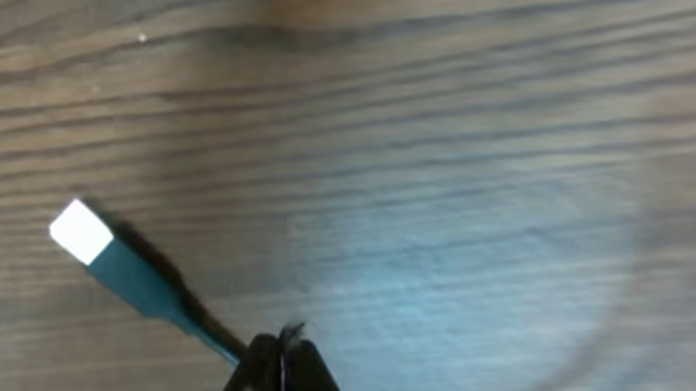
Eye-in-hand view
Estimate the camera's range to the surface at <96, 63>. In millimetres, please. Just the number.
143
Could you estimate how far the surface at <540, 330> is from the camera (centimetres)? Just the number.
17.1
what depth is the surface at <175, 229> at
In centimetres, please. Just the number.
16.2
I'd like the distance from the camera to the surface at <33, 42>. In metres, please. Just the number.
0.141
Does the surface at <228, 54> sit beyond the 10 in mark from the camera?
no
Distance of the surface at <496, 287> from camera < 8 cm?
no
